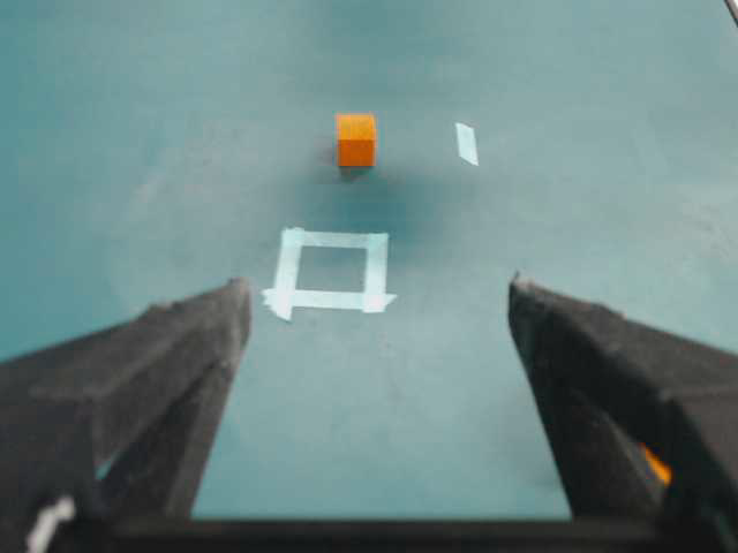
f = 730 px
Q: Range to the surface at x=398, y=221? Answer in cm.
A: ~46.9 cm
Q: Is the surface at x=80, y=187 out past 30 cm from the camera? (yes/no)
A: Yes
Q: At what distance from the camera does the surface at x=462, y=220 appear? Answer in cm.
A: ~47.1 cm
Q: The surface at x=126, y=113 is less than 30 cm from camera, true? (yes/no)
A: No
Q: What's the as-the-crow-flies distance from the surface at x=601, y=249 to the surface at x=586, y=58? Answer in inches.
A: ~8.0 in
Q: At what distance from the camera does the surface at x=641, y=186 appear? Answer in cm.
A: ~49.3 cm
